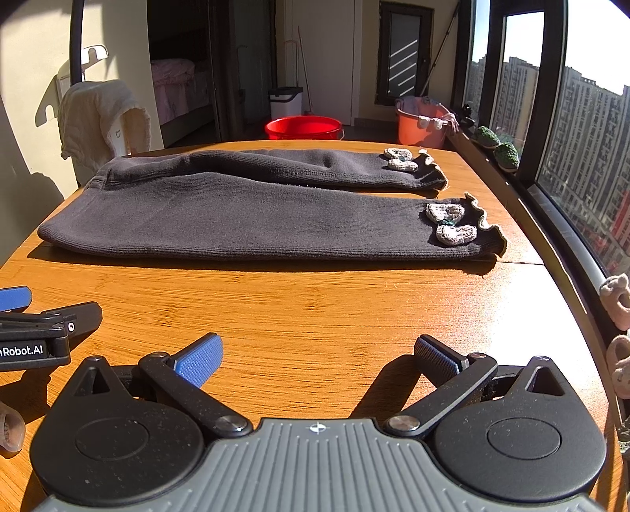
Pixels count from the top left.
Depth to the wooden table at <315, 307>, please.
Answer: 18.0 cm
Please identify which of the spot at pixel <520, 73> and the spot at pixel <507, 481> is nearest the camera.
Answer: the spot at pixel <507, 481>
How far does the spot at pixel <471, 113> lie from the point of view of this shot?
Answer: 179.3 cm
